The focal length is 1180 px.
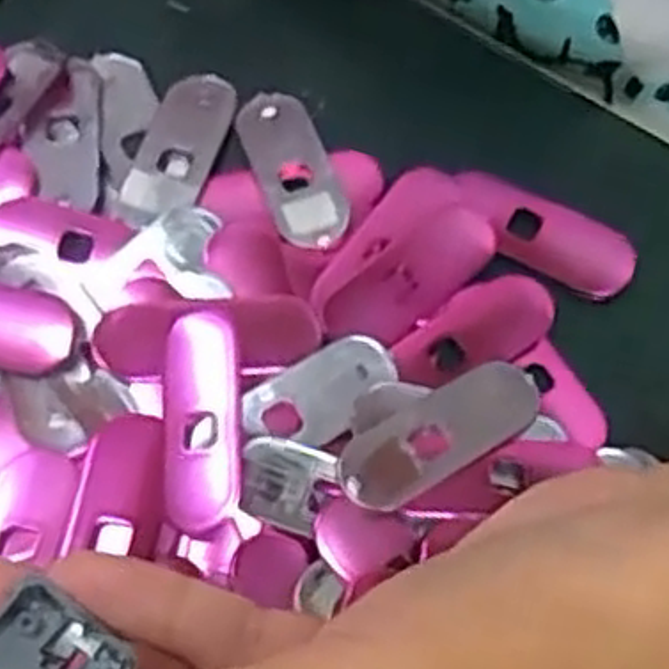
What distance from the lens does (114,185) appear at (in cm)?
29.7

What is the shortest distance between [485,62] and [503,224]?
67 millimetres

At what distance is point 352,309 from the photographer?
27.9cm

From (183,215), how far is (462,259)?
0.069 meters

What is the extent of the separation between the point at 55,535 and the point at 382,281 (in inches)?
3.69

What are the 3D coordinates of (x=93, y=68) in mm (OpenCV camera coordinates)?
(-62, -69, 315)

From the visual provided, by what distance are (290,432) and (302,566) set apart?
0.031m

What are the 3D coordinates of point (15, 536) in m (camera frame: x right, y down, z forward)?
(-0.067, 0.043, 0.255)

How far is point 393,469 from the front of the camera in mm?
257

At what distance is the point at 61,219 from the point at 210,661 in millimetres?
129

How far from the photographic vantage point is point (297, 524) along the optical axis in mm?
253

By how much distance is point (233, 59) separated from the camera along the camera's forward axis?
328 millimetres

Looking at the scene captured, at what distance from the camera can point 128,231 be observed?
292mm

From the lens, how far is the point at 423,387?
0.887ft

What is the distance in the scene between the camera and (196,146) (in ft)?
0.994

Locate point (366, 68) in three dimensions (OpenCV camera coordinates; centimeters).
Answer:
(0.9, -7.5, 33.6)

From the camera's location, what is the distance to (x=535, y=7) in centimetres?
30.2
